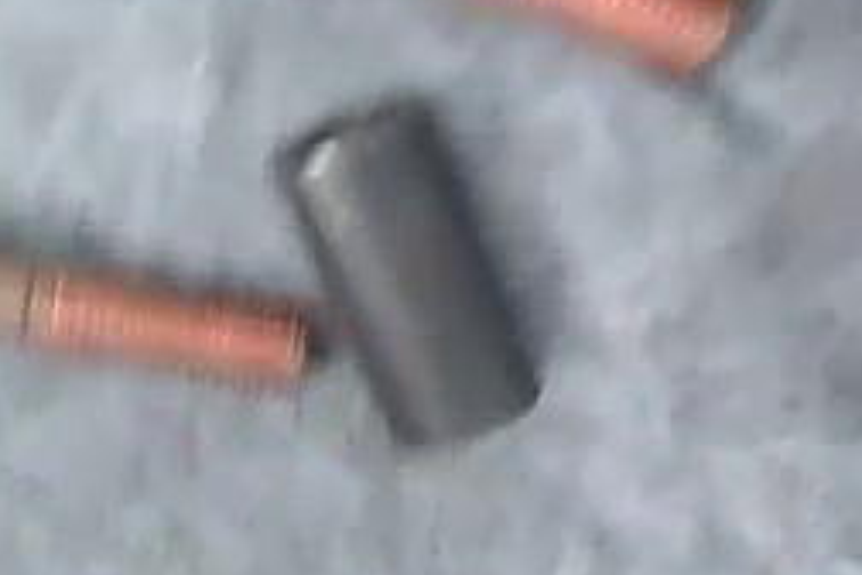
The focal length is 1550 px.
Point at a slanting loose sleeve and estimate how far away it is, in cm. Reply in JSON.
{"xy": [412, 313], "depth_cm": 16.3}
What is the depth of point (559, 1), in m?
0.16
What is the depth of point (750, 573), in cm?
19.3
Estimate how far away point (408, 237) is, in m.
0.16
